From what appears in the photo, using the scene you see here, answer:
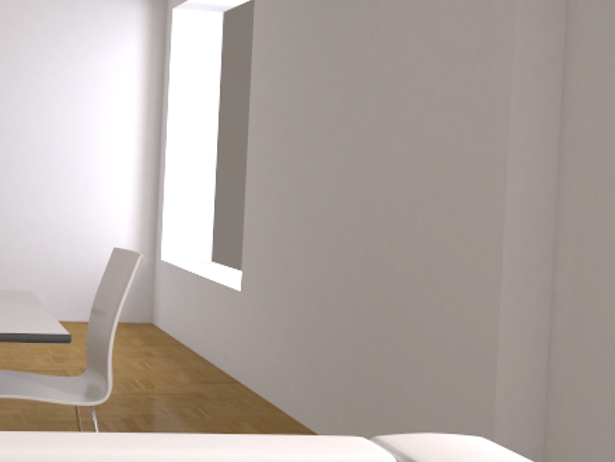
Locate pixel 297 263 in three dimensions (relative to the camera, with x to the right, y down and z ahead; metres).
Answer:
(-0.05, 0.17, 6.32)

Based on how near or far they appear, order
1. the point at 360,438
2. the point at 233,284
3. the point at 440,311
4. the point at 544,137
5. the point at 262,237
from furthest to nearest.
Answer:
the point at 233,284 > the point at 262,237 > the point at 440,311 > the point at 544,137 > the point at 360,438

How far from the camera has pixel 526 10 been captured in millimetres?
4225

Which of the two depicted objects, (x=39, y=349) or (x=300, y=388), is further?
(x=39, y=349)

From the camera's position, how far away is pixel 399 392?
503 centimetres

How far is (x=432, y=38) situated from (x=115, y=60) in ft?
16.8

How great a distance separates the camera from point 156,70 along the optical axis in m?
9.65

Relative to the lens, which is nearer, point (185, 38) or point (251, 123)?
point (251, 123)

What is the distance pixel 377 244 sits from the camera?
5.31m

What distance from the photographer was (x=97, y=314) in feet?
14.3

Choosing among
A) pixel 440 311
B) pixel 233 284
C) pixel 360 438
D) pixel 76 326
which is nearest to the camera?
pixel 360 438

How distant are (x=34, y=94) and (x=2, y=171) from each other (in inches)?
25.4

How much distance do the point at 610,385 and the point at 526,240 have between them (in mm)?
573

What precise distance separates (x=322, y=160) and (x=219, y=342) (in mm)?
2120

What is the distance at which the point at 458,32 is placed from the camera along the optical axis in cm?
462

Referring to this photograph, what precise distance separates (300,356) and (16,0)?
4.44 metres

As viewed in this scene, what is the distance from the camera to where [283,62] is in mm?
6657

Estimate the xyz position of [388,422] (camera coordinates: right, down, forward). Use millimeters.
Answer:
(321, 771, 5131)

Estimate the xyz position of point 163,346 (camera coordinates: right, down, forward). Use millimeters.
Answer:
(-989, 794, 8508)

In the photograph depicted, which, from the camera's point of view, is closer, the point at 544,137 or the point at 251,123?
the point at 544,137

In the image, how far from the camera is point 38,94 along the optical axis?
369 inches

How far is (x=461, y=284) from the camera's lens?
4.54 meters

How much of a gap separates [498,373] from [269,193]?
9.09 ft
